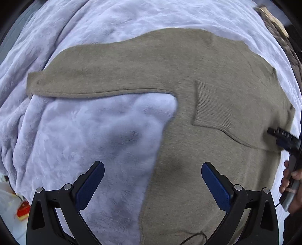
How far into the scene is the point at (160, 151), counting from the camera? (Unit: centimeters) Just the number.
17.0
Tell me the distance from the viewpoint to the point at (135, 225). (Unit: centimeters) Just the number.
16.9
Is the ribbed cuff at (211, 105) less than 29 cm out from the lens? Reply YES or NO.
YES
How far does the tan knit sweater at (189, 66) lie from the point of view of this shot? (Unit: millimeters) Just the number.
174
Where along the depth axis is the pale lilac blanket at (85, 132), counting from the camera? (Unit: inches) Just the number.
6.7
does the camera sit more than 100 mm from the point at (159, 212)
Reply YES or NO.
YES
